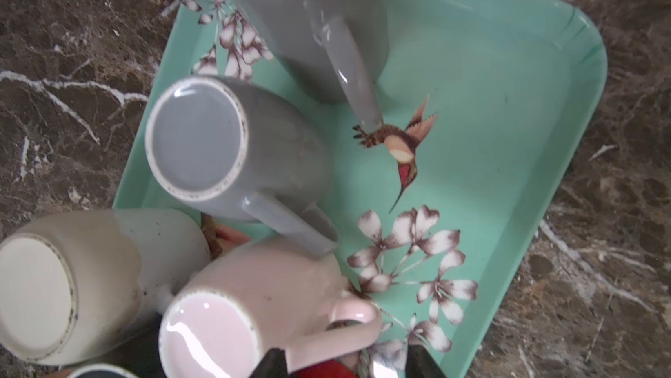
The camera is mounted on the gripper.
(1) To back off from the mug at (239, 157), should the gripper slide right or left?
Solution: right
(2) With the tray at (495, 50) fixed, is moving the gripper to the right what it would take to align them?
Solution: yes
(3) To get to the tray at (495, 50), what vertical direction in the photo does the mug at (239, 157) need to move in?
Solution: up
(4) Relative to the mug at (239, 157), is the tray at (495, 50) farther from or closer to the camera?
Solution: farther
